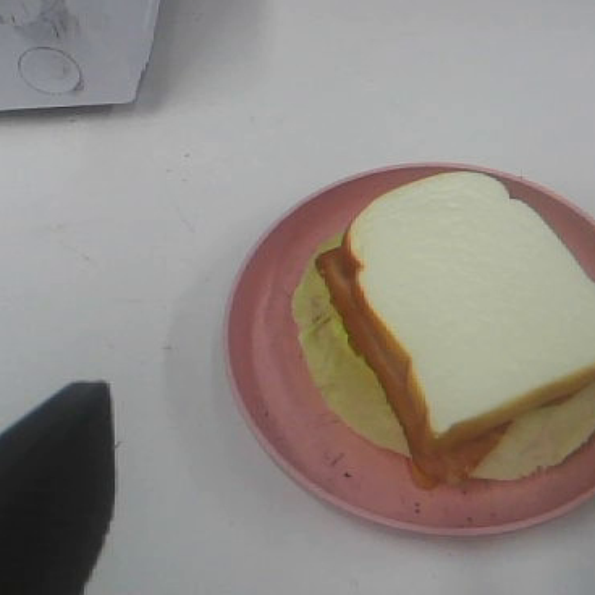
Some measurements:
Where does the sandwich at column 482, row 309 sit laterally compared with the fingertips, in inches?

Just about 2.4 in right.

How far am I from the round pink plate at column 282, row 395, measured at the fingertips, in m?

0.279 m in a straight line.

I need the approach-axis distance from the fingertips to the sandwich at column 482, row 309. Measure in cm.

The sandwich at column 482, row 309 is 22.9 cm ahead.

